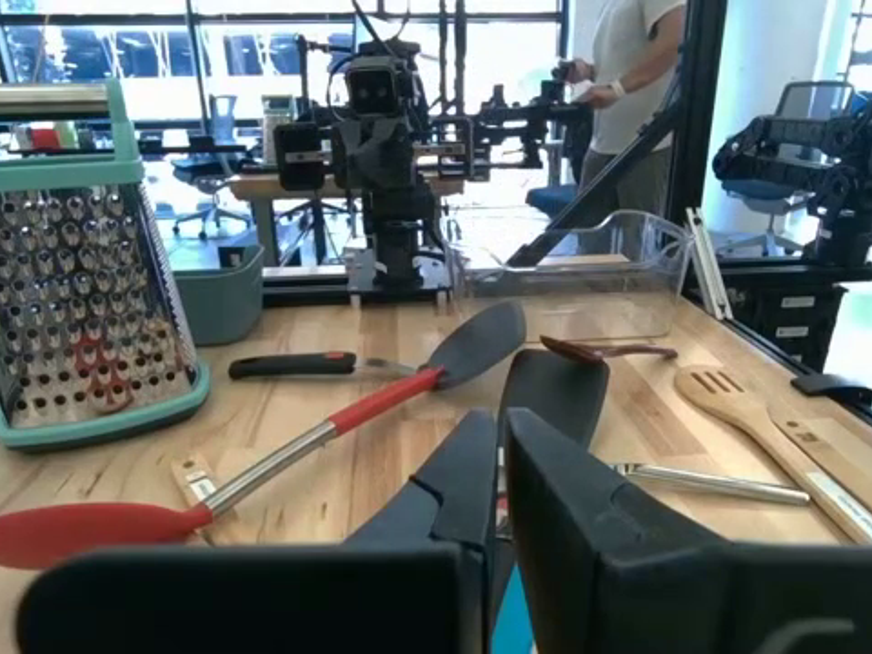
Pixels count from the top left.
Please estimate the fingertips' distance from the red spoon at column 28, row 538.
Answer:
approx. 11.6 in
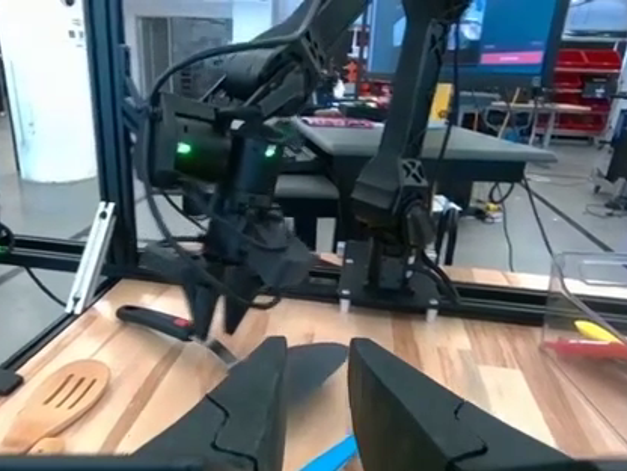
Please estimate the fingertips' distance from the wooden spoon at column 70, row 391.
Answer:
approx. 15.5 in
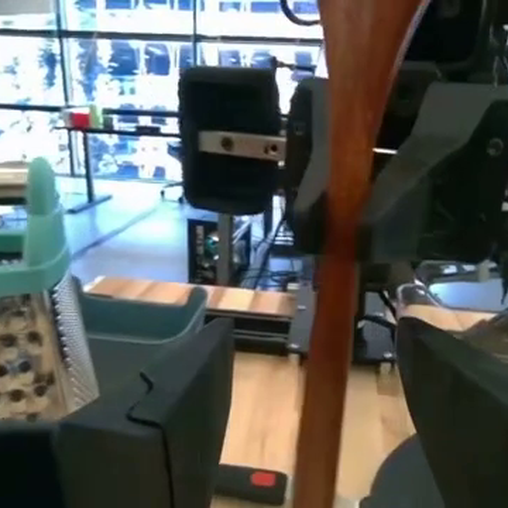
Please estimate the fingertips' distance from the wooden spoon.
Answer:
approx. 2.8 in
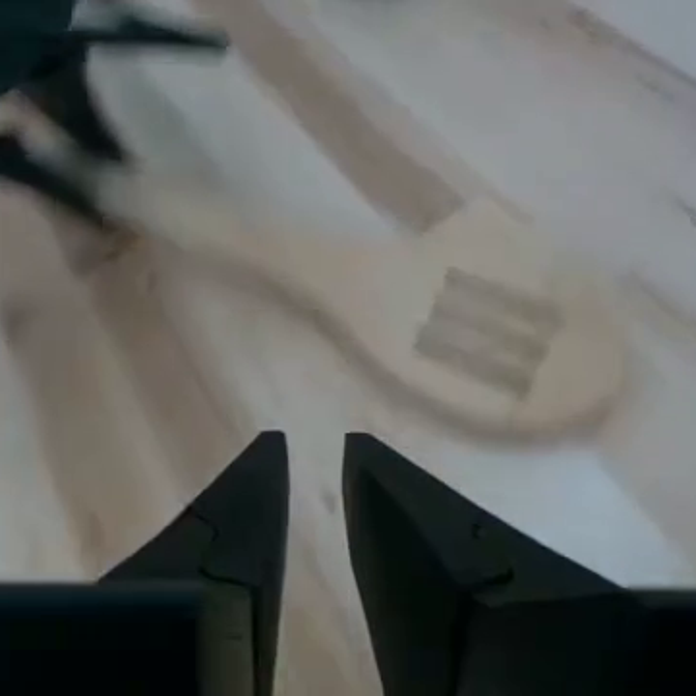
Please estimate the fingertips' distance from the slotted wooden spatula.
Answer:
approx. 5.8 in
